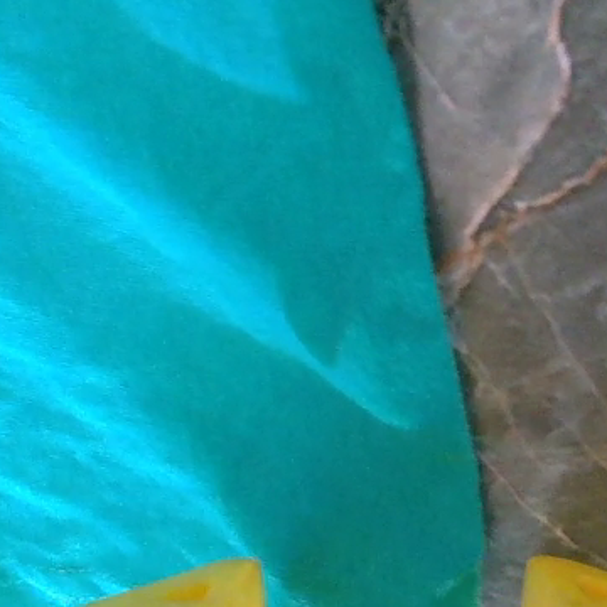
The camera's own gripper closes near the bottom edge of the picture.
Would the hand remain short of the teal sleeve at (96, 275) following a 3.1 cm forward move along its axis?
No
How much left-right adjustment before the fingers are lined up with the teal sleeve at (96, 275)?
4.2 cm left
